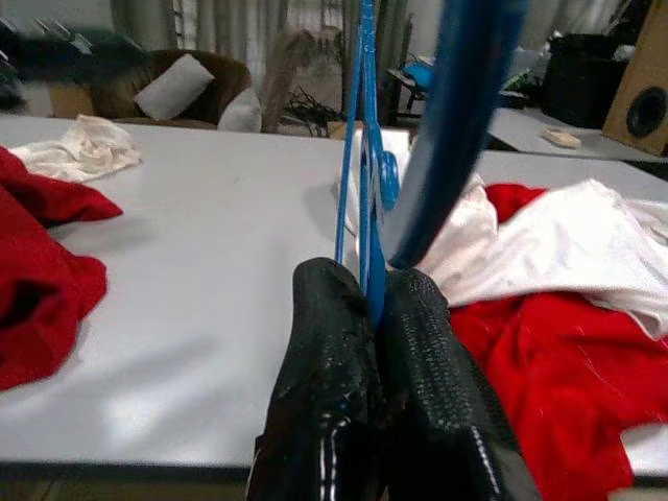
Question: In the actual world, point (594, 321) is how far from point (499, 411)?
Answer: 0.302 metres

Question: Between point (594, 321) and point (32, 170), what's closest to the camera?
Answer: Point (594, 321)

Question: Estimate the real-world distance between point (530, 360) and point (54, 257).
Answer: 0.353 metres

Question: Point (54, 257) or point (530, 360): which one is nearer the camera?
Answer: Point (530, 360)

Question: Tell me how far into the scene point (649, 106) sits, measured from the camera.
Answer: 1.013 metres

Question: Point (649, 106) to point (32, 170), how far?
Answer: 1.265 metres

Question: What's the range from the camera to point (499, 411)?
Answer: 0.060 metres

